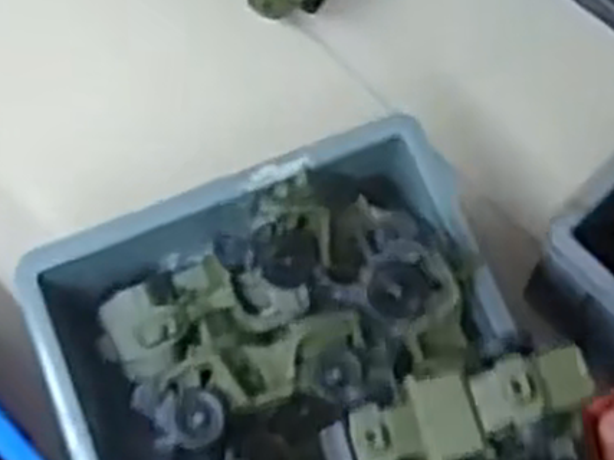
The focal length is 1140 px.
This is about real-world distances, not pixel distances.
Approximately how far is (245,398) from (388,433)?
12.2cm

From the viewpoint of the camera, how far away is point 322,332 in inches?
35.82

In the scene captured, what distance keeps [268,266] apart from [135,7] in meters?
0.409

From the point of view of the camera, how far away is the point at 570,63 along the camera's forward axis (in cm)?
112.2

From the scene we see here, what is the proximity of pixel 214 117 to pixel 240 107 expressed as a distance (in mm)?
28

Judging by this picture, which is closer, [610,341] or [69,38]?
[610,341]

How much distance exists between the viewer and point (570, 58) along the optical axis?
1.122 m

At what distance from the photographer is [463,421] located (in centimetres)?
83.5

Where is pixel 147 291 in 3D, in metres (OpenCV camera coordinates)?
(-0.133, 0.051, 0.955)

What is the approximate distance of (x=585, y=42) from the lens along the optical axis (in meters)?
1.122

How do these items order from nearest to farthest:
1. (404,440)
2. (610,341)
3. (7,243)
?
(404,440) → (610,341) → (7,243)

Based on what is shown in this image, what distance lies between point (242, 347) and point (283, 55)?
1.136ft

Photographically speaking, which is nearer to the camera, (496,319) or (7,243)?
(496,319)

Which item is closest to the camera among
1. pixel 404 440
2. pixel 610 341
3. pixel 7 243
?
pixel 404 440

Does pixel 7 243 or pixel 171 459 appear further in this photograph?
pixel 7 243

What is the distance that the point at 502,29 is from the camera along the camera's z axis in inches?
45.01

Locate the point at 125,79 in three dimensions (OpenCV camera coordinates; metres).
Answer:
(-0.184, -0.153, 1.156)

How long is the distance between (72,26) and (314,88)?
25.7 centimetres

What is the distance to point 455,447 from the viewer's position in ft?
2.717

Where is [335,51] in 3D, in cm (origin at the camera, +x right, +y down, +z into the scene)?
(2.9, -18.1, 114.4)

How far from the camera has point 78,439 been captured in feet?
2.920

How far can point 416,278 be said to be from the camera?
857mm

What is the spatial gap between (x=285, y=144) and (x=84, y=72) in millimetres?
218
